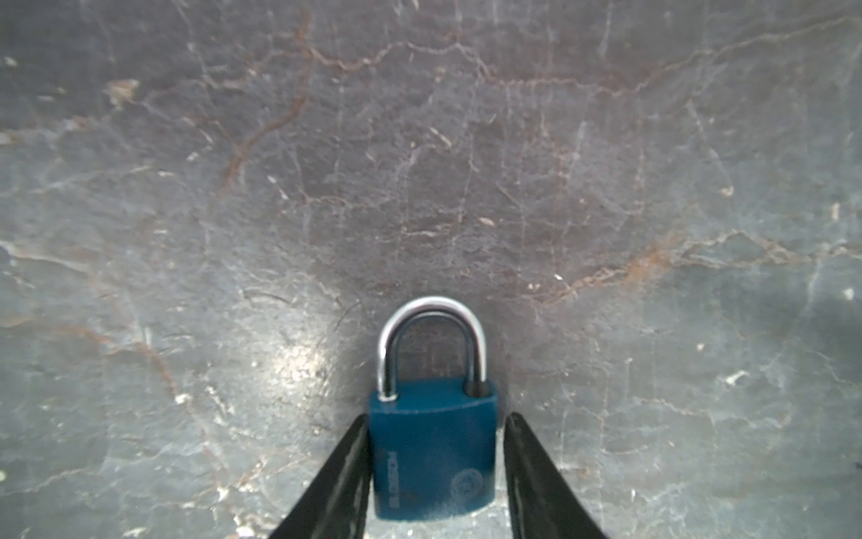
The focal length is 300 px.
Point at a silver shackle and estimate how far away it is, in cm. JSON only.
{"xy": [432, 306], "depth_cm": 9.0}
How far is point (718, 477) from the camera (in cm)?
11.6
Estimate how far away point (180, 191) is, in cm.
7.9
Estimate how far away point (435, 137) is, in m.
0.08
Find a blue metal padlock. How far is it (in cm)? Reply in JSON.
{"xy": [432, 421], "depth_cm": 8.2}
